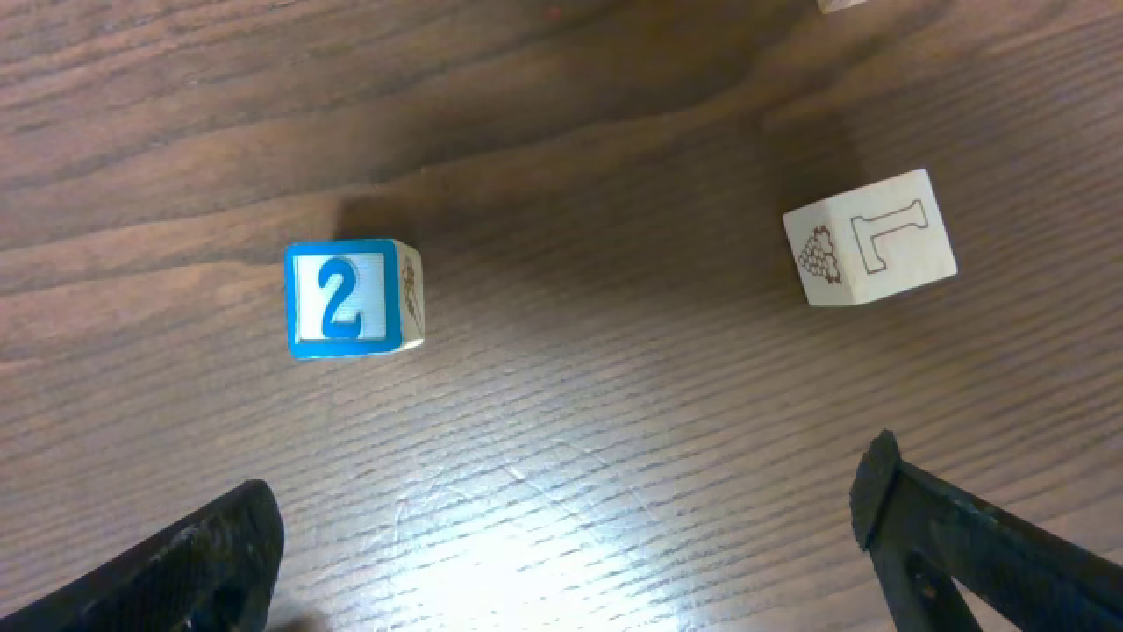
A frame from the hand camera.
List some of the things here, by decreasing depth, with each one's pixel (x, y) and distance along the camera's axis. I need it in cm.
1. white wooden block: [871, 243], 15.3 cm
2. blue and white block: [344, 299], 14.8 cm

